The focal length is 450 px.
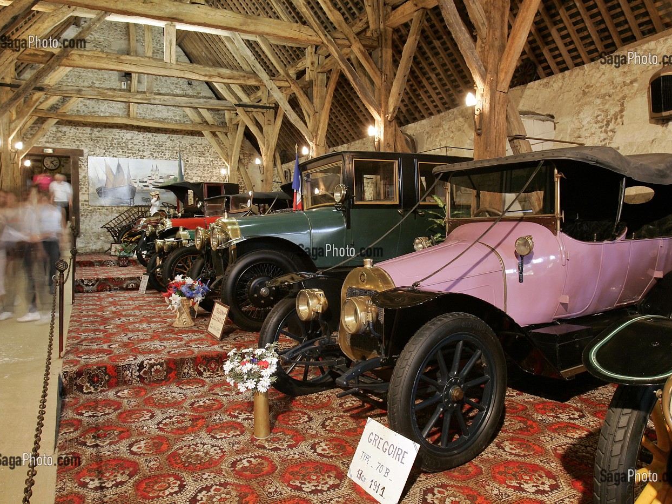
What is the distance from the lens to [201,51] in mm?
15329

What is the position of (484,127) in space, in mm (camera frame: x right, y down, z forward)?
(1604, -1344, 4865)

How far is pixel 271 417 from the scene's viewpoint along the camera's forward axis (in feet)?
9.25

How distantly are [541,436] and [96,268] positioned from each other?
34.1ft

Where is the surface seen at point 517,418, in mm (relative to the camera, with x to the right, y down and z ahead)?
(1093, 1003, 2713)

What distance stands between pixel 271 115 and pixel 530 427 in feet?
37.9

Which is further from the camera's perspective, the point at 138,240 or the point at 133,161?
the point at 133,161

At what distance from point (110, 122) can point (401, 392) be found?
16.0 meters

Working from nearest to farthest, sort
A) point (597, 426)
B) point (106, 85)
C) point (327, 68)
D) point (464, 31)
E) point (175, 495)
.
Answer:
point (175, 495) < point (597, 426) < point (464, 31) < point (327, 68) < point (106, 85)

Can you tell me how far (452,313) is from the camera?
2179mm

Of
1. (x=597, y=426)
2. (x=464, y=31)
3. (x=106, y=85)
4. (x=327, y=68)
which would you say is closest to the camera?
(x=597, y=426)

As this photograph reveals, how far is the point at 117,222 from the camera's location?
15.7 m

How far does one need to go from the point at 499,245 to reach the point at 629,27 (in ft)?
16.3

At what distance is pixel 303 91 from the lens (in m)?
10.8

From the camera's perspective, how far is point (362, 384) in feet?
7.58

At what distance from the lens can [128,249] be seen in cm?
1144

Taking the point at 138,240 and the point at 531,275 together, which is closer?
the point at 531,275

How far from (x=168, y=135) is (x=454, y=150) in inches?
454

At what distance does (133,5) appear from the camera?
6.75 m

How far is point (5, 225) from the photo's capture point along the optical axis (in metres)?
5.06

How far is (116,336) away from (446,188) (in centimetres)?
340

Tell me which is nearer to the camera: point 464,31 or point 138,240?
point 464,31

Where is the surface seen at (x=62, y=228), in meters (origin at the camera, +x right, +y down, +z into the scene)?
(-3.33, -0.28, 5.55)
